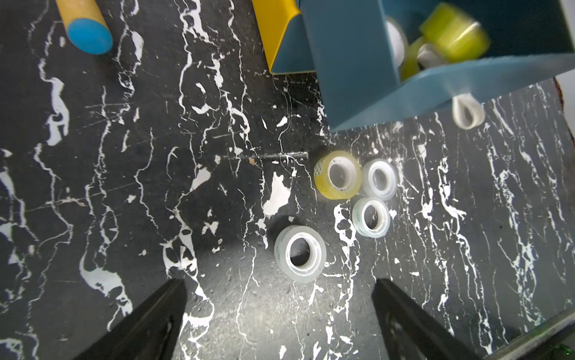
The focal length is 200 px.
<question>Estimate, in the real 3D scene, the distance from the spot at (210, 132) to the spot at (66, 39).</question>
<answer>roughly 13.4 centimetres</answer>
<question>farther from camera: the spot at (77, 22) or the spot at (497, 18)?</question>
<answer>the spot at (497, 18)</answer>
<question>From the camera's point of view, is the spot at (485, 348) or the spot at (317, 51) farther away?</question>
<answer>the spot at (485, 348)</answer>
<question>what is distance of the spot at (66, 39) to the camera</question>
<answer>roughly 16.7 centimetres</answer>
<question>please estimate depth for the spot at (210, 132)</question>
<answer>roughly 19.1 centimetres</answer>
